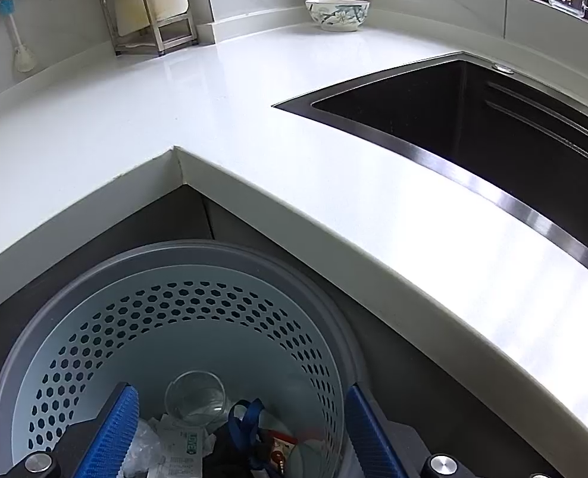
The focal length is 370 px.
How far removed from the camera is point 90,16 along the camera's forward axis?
1.932ft

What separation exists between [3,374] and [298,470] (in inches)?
12.77

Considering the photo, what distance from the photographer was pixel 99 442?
0.071 m

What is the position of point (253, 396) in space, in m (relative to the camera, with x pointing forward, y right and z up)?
(0.365, -0.041, -0.167)

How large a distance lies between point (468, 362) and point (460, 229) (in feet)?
0.235

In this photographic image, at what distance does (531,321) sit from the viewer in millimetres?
140

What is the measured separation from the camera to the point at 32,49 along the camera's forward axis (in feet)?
1.754

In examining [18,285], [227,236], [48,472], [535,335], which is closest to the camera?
[48,472]

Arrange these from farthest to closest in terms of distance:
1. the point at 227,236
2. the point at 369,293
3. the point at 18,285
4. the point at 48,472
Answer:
the point at 227,236 > the point at 18,285 > the point at 369,293 > the point at 48,472

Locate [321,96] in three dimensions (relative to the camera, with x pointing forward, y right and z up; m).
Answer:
(0.328, 0.029, 0.136)

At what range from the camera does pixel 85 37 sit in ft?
1.990

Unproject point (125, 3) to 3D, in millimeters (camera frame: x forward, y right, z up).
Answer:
(547, -294, 476)

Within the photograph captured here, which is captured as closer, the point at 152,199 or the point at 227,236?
the point at 152,199

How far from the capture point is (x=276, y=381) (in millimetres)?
333

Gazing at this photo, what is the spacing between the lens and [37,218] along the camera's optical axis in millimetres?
217

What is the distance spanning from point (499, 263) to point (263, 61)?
1.297ft

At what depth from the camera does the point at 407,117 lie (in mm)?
435

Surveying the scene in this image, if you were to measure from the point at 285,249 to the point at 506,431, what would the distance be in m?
0.180

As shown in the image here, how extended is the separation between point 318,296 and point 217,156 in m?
0.118

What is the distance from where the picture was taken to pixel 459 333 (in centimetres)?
14.5

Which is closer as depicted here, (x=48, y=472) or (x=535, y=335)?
(x=48, y=472)

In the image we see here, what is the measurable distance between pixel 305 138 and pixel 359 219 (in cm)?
9.7
